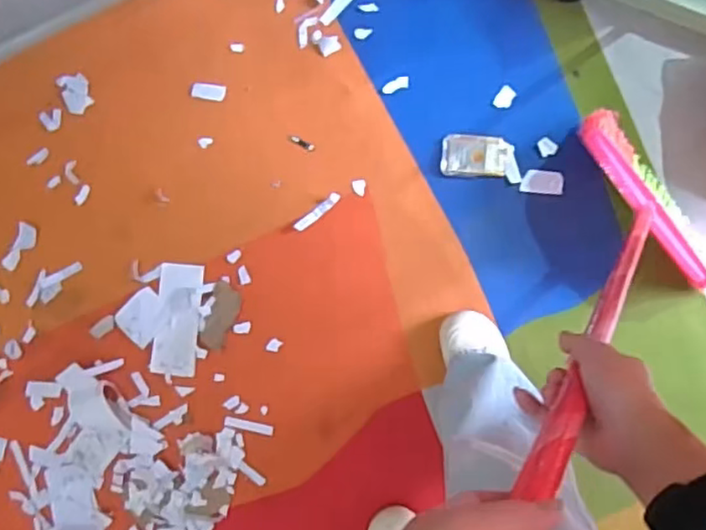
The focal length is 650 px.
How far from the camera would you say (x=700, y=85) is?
107.8cm

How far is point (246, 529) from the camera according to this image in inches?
45.38

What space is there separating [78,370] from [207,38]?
647mm

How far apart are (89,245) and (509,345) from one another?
782 mm

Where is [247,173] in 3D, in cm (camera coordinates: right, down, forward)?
(-19.0, -16.6, 117.4)

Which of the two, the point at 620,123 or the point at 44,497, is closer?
the point at 620,123

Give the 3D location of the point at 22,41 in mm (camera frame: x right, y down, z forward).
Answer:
(-620, -419, 1218)

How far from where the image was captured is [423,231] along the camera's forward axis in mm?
1141

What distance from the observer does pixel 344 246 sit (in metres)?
1.150

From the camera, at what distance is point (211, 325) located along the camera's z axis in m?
1.173

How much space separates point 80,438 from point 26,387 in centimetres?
14.3

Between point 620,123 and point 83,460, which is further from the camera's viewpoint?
point 83,460

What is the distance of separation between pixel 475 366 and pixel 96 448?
2.307 ft

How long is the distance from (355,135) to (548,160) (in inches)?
13.25

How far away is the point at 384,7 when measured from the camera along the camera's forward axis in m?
1.150

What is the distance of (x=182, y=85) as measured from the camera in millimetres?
1186

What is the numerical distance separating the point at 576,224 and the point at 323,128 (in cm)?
46.7

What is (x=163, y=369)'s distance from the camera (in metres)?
1.183

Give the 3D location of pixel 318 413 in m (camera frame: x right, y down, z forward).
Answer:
(-0.061, 0.261, 1.147)

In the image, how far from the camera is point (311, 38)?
116.5cm
